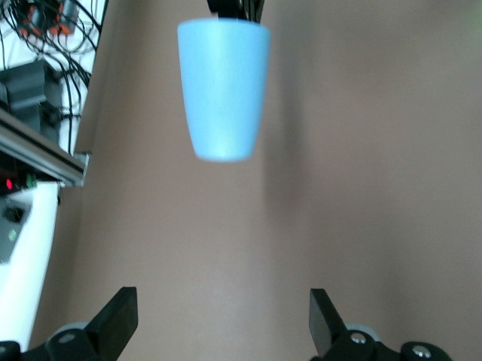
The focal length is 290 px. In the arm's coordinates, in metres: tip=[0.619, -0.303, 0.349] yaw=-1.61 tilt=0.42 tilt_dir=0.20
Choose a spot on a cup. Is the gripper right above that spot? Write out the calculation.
Cup: at (223, 89)
Going straight down, the gripper lands at: (260, 283)
Offset right in the image ≈ -0.011 m
Offset up in the image ≈ 0.173 m
Image right, in the arm's axes = (cos(yaw), sin(yaw)) = (cos(-1.61), sin(-1.61)) = (-0.039, -0.999)
Image up, in the arm's axes = (-sin(yaw), cos(yaw)) = (0.999, -0.039)
Move = offset right × image right + offset up × image up = -0.011 × (-0.039, -0.999) + 0.173 × (0.999, -0.039) = (0.173, 0.004) m
New position = tip + move = (0.619, -0.303) + (0.173, 0.004) = (0.792, -0.299) m
Distance to move = √(0.173² + 0.004²) = 0.173 m
Lined up (within 0.02 m)? 0.173 ≥ 0.02, so no
